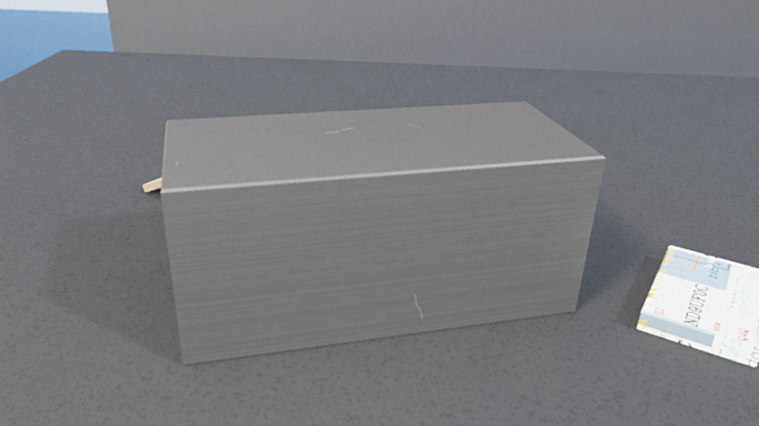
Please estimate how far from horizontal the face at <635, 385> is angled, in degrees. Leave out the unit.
0
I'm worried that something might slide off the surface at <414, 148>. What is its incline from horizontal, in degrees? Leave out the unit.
0
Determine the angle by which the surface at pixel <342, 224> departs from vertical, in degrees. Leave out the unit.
0
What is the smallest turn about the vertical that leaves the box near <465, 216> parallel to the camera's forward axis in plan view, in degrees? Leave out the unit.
75
